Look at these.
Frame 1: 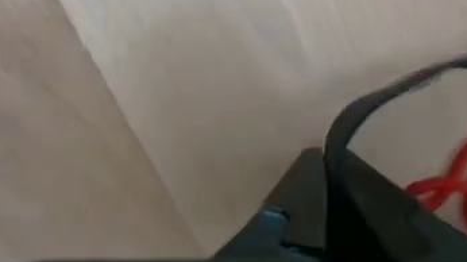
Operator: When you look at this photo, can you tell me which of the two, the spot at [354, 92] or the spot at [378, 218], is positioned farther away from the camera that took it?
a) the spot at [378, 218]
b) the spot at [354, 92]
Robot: b
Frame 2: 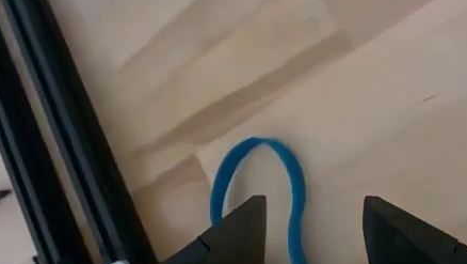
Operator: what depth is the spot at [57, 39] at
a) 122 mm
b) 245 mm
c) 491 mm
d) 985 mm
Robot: b
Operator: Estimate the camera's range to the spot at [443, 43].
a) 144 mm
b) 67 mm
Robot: a
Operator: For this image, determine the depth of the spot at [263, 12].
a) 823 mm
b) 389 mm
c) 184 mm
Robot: c
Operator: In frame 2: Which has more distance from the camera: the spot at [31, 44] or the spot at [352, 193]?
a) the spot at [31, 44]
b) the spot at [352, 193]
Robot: a
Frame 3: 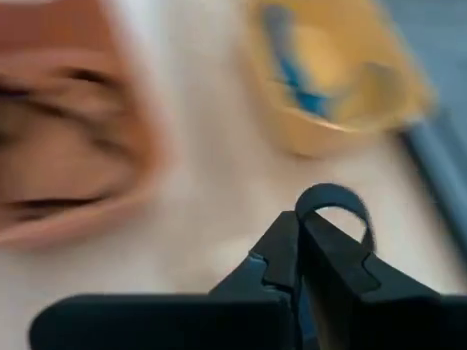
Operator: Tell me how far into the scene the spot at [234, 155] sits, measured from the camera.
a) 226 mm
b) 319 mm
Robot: b
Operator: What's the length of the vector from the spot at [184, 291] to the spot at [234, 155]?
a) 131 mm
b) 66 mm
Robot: a
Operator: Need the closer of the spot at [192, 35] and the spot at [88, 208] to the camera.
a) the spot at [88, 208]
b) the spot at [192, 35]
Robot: a
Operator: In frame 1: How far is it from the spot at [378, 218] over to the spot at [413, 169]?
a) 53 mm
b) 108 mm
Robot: a
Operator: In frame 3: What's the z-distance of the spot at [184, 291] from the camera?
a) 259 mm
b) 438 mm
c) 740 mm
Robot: a
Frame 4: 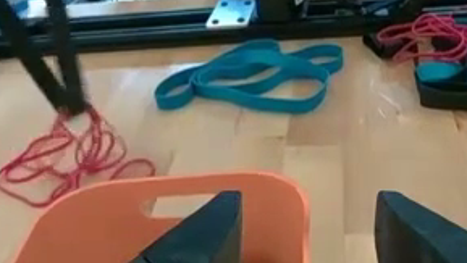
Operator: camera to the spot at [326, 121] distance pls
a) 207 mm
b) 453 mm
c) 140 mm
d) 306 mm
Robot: b
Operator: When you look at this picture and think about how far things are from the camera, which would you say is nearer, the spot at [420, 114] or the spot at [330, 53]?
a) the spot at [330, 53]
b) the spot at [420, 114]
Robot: b
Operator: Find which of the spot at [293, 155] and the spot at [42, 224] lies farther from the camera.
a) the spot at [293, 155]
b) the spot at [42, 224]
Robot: a
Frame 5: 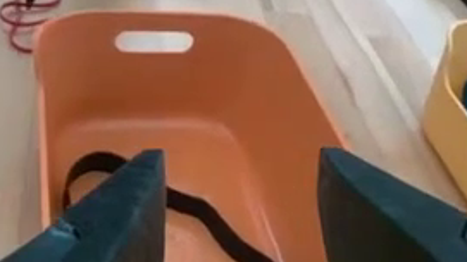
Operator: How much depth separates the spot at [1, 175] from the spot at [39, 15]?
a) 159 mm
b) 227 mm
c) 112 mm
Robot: c
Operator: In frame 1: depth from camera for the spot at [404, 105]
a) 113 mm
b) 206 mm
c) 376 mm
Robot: a
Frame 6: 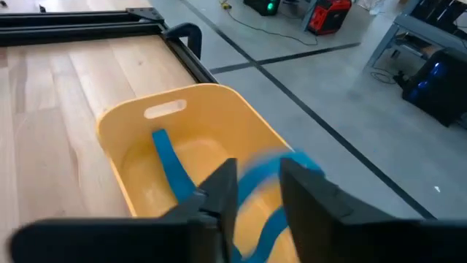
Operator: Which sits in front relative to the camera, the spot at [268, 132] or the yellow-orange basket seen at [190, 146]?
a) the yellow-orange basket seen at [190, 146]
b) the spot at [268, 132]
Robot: b
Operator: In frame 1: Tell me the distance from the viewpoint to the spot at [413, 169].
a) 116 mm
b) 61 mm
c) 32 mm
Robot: a
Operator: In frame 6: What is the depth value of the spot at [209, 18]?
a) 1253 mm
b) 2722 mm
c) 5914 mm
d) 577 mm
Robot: b
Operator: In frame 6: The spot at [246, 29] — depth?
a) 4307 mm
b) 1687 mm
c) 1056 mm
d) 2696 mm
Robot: d
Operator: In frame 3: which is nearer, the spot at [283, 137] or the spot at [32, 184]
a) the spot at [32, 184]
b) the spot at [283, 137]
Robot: a
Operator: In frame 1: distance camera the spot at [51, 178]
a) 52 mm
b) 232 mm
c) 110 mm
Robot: c
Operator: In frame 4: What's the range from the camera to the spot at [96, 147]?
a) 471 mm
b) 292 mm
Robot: a
